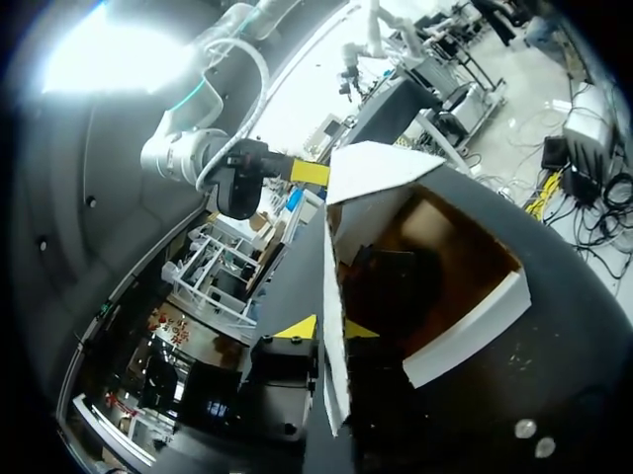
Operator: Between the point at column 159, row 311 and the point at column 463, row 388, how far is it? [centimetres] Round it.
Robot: 352
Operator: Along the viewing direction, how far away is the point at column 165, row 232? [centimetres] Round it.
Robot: 303
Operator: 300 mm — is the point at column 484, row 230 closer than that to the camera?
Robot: yes
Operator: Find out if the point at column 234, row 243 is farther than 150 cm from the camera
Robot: yes
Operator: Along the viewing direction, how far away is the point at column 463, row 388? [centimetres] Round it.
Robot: 8
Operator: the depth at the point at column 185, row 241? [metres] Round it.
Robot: 3.94
